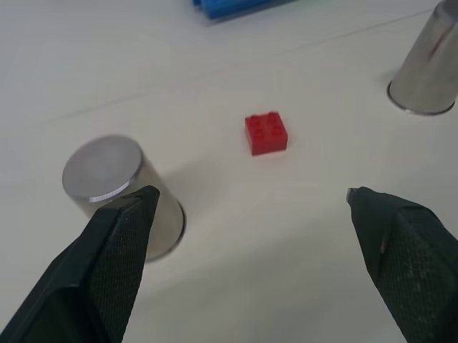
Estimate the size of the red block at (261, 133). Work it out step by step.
True size ≈ 3.2 cm
Endpoints: (247, 136), (284, 129)
Size in the image = sqrt((284 - 247)^2 + (136 - 129)^2) = 38 px
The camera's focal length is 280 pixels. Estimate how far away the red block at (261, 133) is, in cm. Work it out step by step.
Depth = focal length * true size / size in the image = 280 * 3.2 / 38 = 23.6 cm
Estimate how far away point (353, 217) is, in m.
0.098
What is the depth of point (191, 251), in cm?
20.6
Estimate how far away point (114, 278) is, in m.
0.066
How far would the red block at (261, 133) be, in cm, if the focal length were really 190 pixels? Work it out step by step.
Depth = focal length * true size / size in the image = 190 * 3.2 / 38 = 16.0 cm
